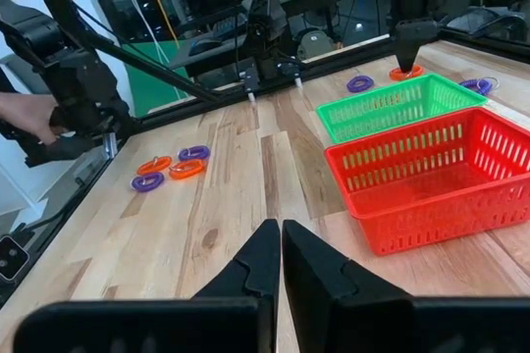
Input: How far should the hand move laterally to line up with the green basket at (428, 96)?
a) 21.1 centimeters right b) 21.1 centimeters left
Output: a) 21.1 centimeters right
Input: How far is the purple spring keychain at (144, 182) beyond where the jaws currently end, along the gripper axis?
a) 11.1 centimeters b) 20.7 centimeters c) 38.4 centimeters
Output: c) 38.4 centimeters
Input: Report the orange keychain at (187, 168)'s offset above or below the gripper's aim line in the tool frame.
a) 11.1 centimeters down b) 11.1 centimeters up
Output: a) 11.1 centimeters down
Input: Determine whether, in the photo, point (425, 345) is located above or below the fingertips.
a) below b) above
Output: a) below
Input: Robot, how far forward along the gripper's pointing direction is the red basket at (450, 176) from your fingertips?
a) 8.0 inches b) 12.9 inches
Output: a) 8.0 inches
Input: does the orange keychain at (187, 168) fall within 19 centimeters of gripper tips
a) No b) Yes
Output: a) No
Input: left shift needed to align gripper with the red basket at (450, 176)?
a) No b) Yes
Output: a) No
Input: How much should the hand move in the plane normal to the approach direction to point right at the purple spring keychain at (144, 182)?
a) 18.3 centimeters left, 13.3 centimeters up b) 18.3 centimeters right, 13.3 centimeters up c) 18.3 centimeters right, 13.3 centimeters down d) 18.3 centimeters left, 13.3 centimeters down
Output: d) 18.3 centimeters left, 13.3 centimeters down
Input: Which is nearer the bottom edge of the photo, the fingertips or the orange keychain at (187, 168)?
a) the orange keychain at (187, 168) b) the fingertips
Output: b) the fingertips
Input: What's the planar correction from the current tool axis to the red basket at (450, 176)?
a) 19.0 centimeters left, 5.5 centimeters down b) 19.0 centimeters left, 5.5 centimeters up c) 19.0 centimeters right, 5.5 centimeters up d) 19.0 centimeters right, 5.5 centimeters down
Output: d) 19.0 centimeters right, 5.5 centimeters down
